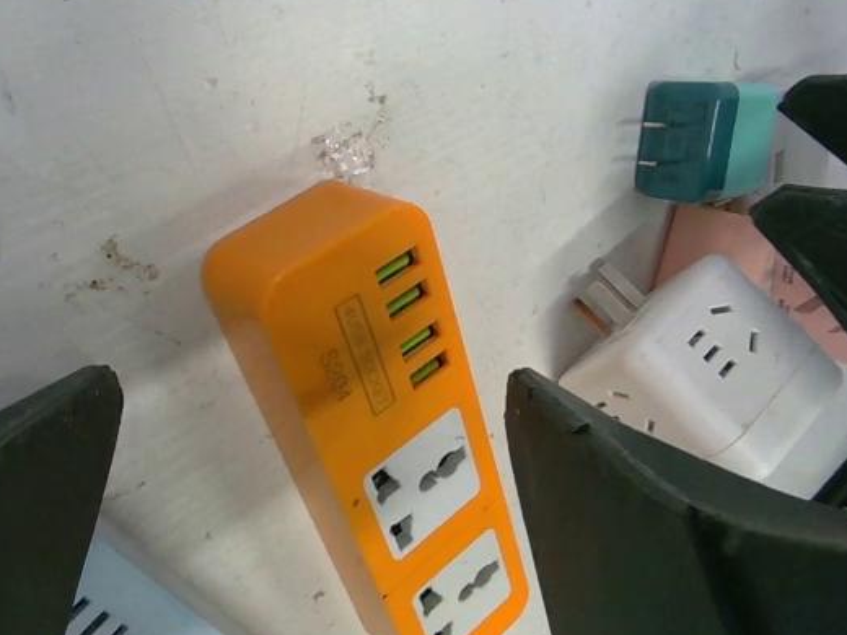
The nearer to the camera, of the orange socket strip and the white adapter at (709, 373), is the orange socket strip.
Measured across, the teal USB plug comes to 4.7 cm.
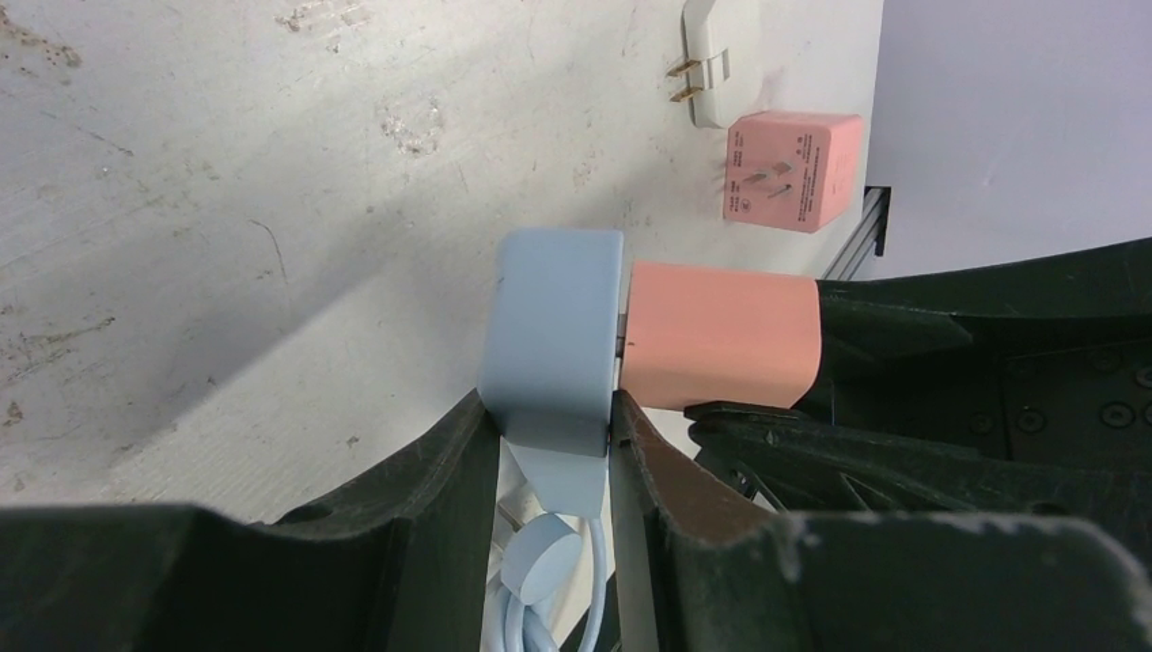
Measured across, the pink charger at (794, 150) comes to 7.9 cm.
